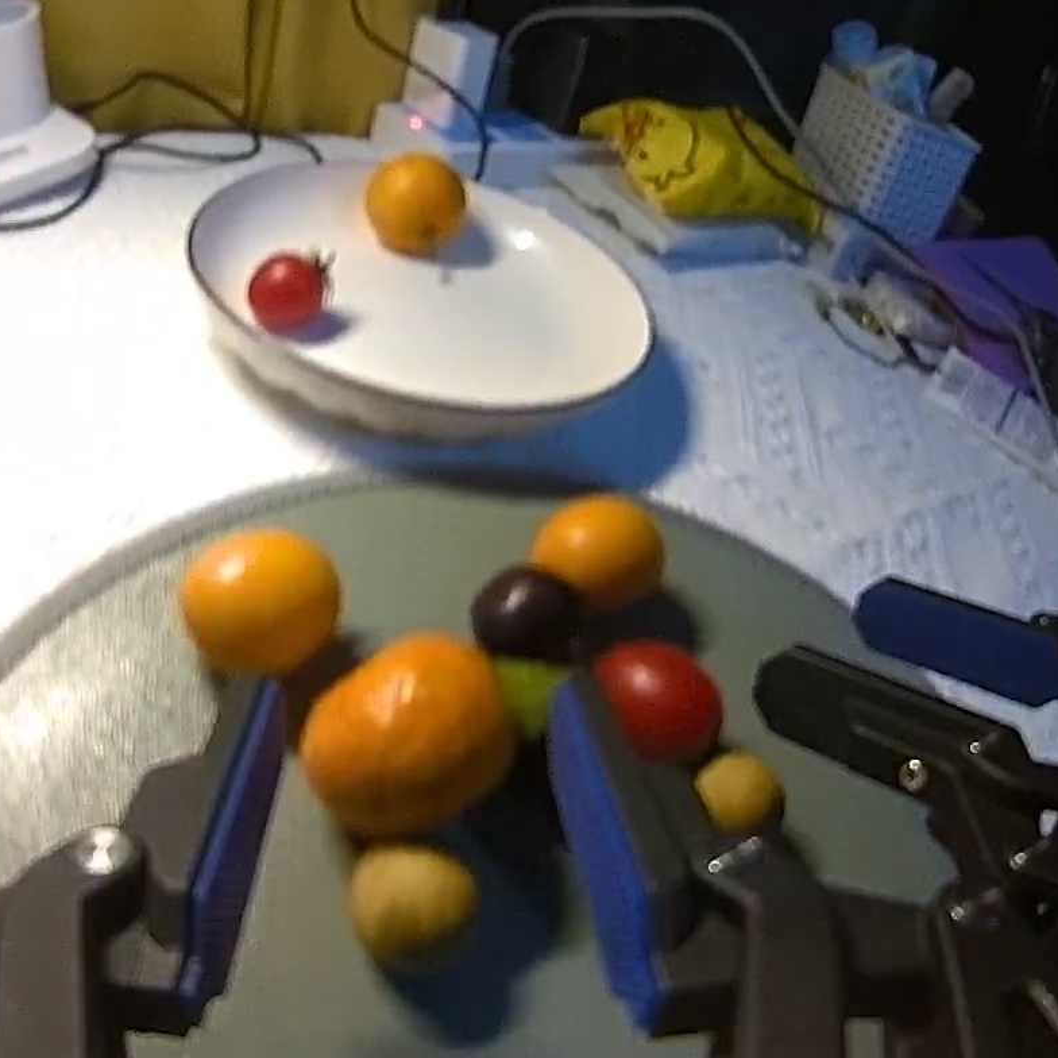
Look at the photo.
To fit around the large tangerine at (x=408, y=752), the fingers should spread 42 millimeters.
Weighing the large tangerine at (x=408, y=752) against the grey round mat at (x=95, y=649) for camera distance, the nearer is the large tangerine.
